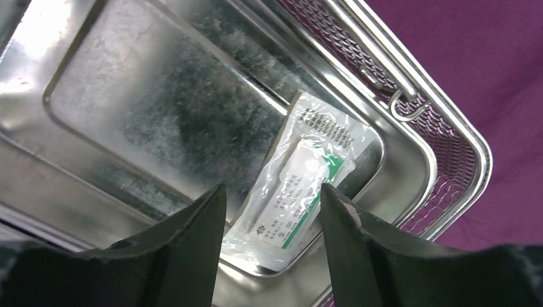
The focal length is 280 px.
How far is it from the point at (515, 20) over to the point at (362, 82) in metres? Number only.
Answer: 0.134
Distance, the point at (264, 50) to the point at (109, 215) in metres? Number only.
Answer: 0.144
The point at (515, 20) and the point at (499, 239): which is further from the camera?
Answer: point at (499, 239)
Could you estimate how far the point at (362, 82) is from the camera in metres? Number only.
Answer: 0.134
